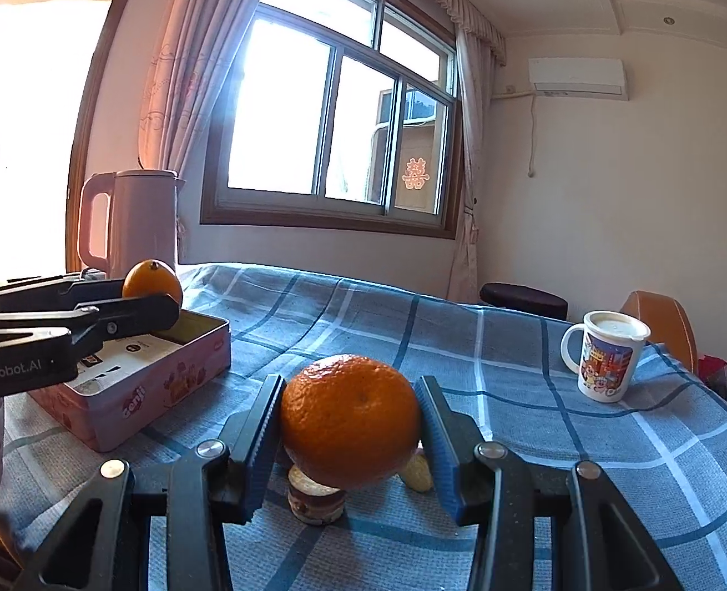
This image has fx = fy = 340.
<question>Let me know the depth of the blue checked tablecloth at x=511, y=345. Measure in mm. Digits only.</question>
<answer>458</answer>
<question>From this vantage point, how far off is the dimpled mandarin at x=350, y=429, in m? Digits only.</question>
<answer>0.090</answer>
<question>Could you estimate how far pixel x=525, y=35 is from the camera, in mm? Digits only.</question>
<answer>2033</answer>
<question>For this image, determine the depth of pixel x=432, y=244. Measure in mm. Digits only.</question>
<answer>2336</answer>
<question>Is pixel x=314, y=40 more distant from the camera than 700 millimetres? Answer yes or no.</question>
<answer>yes</answer>
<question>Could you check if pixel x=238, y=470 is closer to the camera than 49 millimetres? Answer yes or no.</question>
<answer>no</answer>
